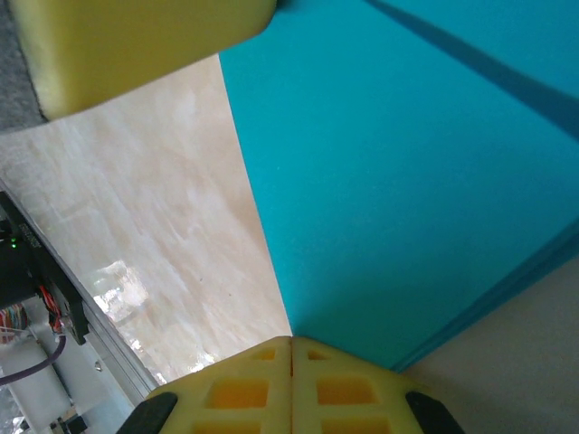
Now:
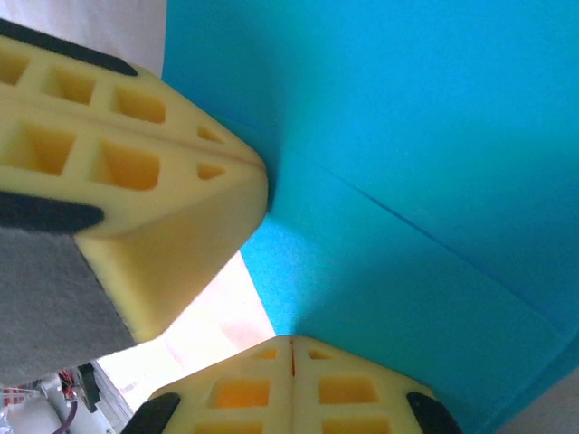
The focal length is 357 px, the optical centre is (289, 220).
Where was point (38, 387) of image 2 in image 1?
[27, 329]
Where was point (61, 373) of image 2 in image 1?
[47, 304]
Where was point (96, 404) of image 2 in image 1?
[85, 336]
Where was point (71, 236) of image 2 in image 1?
out of view
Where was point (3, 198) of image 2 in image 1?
out of view
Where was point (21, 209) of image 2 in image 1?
out of view
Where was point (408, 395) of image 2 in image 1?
on the gripper
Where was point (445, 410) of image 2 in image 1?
on the gripper
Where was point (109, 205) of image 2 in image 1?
out of view
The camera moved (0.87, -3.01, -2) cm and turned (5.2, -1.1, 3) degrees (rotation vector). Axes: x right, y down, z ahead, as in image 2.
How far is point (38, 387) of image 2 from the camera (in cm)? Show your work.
Same point in image 1: (27, 329)
Lens distortion: small
Corrected for the turn = (27, 329) rotated by (-5.2, 1.1, -3) degrees = (36, 378)
Disparity in y = 378 - 387 = -9 px, too small to triangulate
Estimated depth ≈ 72.1 cm
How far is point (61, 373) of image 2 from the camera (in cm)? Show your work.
Same point in image 1: (47, 304)
Lens distortion: small
Corrected for the turn = (47, 304) rotated by (-5.2, 1.1, -3) degrees = (56, 350)
Disparity in y = 350 - 373 = -23 px
Pixels from centre = 350 - 220 = 130 px
Depth = (focal length × move down - pixels from centre × move ahead) / disparity = (357 × (-3.01) - 130 × (-2)) / (-23) = (-1074.57 - (-260)) / (-23) = -814.57 / (-23) = 35.4 cm
